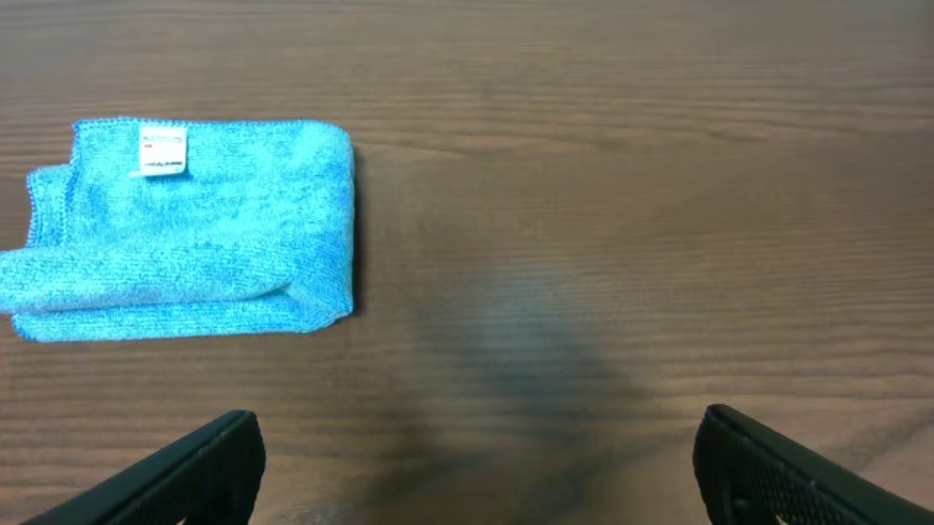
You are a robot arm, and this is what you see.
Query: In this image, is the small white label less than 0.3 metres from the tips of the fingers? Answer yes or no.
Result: yes
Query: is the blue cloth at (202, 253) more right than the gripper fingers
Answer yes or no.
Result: no
